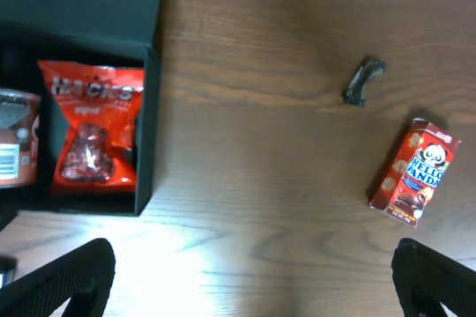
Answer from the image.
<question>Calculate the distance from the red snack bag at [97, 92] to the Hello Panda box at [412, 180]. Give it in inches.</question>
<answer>16.6 in.</answer>
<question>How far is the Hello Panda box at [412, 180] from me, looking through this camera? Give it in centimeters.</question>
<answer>40.3 cm.</answer>
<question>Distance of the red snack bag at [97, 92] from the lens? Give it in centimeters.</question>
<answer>32.1 cm.</answer>
